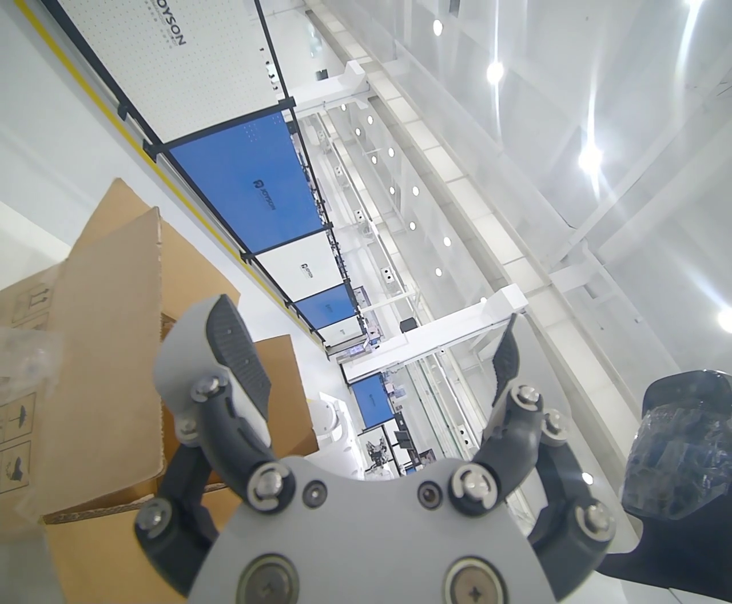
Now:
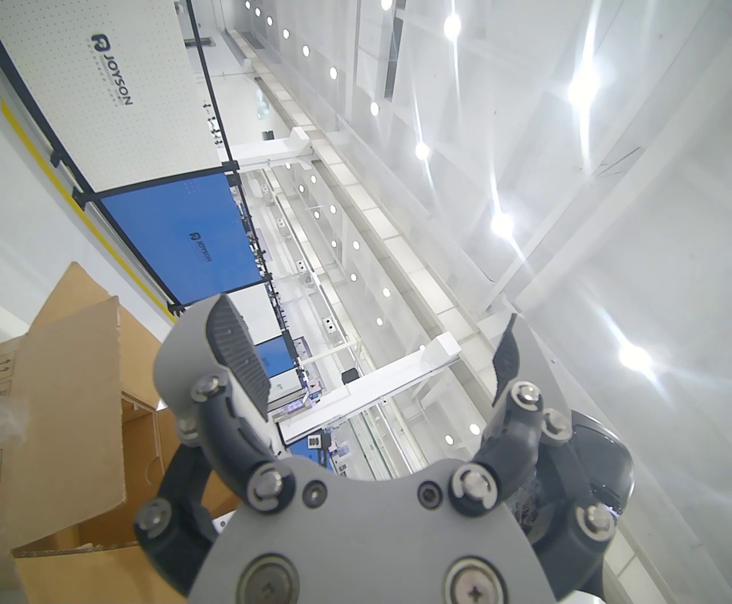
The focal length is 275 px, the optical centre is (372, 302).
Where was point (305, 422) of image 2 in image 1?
[365, 366]
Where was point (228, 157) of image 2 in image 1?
[284, 95]
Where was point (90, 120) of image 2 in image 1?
[147, 67]
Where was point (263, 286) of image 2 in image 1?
[325, 234]
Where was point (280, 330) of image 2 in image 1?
[342, 279]
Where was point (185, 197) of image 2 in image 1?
[244, 143]
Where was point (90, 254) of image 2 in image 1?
[164, 207]
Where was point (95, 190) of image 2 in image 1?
[163, 141]
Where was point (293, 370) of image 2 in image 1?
[354, 318]
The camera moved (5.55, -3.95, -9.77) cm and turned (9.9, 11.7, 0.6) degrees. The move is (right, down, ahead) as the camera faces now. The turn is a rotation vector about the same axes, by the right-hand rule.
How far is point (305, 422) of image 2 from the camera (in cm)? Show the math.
Match in image 1: (365, 366)
Lens distortion: small
Corrected for the turn = (365, 366) rotated by (-9.9, -11.7, -0.6) degrees = (306, 422)
Disparity in x = 306 − 305 = 1 px, too small to triangulate
Depth ≈ 548.1 cm
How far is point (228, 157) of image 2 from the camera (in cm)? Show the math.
Match in image 1: (284, 95)
Lens distortion: too large to triangulate
Depth ≈ 217.5 cm
